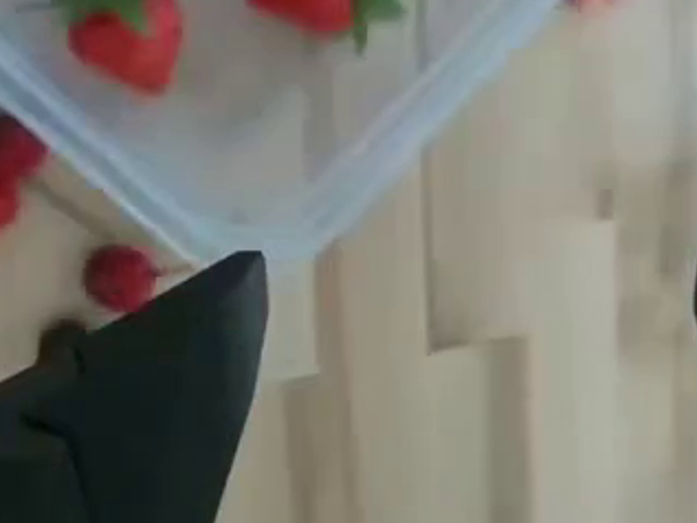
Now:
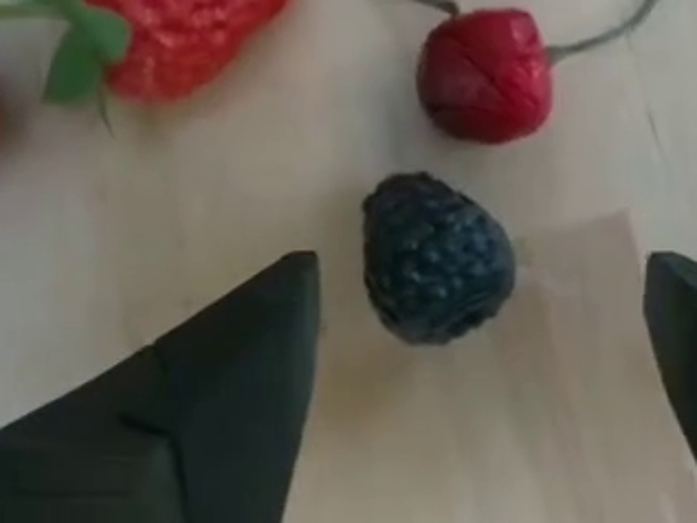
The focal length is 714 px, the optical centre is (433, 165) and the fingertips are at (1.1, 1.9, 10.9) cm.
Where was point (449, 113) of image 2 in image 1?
[95, 295]
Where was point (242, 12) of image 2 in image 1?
out of view
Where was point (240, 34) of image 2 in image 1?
out of view
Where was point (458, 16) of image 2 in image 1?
[110, 245]
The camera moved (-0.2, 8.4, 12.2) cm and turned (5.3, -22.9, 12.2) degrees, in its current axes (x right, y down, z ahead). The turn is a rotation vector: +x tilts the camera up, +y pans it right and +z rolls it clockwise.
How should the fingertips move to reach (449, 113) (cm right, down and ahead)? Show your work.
Match in image 1: (95, 295)
Lens distortion: small
With the camera's turn undone = (95, 295) rotated by (-5.3, 22.9, -12.2) degrees = (435, 385)
Parallax in y = 385 - 113 = 272 px
Pixels from centre = 385 - 165 = 220 px
Depth = (focal length * move down - pixels from centre * move ahead) / parallax = (714 * 8.4 - 220 * 12.2) / 272 = (5997.6 - 2684) / 272 = 3313.6 / 272 = 12.2 cm
Right of the camera = (x - centre x) * depth / focal length = (449 - 433) * 12.2 / 714 = 0.3 cm
Down from the camera = (y - centre y) * depth / focal length = (113 - 165) * 12.2 / 714 = -0.9 cm
Offset = (right, down, depth) - fingertips = (0.3, -0.9, 12.2) - (1.1, 1.9, 10.9) = (-0.8, -2.8, 1.3) cm
Between the fingers? no
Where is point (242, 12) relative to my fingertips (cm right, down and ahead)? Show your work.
Match in image 1: out of view, so can't triangulate
Depth by eye ≈ 11.0 cm
Right of the camera = (x - centre x) * depth / focal length = (242 - 433) * 11.0 / 714 = -2.9 cm
Down from the camera = (y - centre y) * depth / focal length = (12 - 165) * 11.0 / 714 = -2.4 cm
Offset = (right, down, depth) - fingertips = (-2.9, -2.4, 11.0) - (1.1, 1.9, 10.9) = (-4.0, -4.3, 0.1) cm
Between the fingers? no
